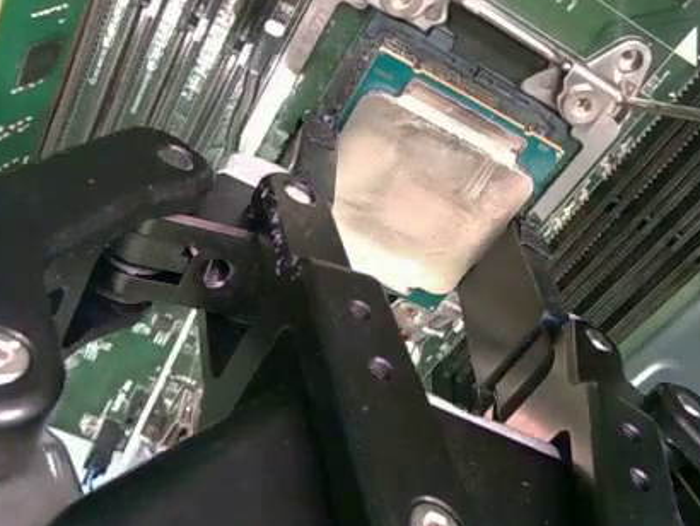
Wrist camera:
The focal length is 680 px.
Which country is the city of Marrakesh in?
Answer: Morocco
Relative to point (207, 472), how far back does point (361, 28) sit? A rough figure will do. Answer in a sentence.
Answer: Taking point (207, 472) as the reference, point (361, 28) is farther away by 3 inches.
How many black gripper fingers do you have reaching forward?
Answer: You have two black gripper fingers reaching forward.
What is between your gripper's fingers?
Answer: A computer processor (CPU)
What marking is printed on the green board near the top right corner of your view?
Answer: A white triangle is printed on the green board there.
